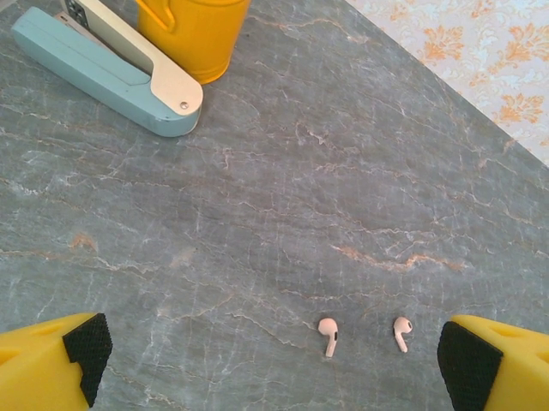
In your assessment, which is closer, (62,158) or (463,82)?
(62,158)

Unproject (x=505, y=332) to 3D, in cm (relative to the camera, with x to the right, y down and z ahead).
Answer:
(5.4, 2.9, 7.7)

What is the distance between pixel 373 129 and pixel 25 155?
1.140 feet

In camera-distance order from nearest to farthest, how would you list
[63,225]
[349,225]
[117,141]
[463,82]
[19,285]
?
[19,285]
[63,225]
[117,141]
[349,225]
[463,82]

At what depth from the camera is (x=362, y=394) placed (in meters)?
0.302

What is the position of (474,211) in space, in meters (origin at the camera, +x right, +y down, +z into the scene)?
(0.258, 0.006, 0.423)

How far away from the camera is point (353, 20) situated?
44.5cm

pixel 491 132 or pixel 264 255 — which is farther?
pixel 491 132

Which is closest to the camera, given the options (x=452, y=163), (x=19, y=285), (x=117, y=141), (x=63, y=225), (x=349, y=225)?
(x=19, y=285)

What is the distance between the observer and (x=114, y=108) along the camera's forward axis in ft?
0.944

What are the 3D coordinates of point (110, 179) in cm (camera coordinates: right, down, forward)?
(-13.3, -2.2, 27.8)

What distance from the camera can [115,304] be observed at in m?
0.254

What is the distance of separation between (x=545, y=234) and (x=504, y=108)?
0.184 meters

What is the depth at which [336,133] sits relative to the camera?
0.379 meters

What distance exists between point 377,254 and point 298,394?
0.512ft

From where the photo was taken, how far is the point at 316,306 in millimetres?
311

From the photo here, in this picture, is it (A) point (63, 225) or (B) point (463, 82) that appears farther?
(B) point (463, 82)

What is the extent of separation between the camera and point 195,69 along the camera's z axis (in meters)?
0.311

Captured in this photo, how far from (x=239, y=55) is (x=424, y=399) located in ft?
1.299

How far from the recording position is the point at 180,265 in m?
0.279

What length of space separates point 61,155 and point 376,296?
31.2 cm

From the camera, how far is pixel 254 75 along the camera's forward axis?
361 millimetres

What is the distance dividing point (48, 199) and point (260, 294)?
7.33 inches
